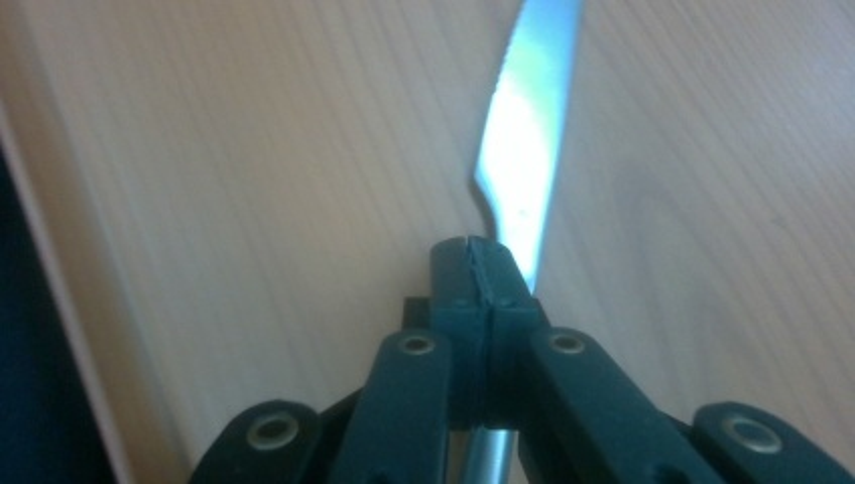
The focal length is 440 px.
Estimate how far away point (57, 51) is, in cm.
12.1
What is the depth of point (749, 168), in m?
0.13
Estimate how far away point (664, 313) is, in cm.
12.1
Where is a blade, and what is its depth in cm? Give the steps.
Location: (523, 130)
Opposite edges: (485, 131), (558, 145)
Size in pixels = sqrt((558 - 485)**2 + (145 - 131)**2) = 74 px
Physical size ~ 2.1 cm
Distance = focal length * physical size / size in pixels = 440 * 2.1 / 74 = 12.5 cm
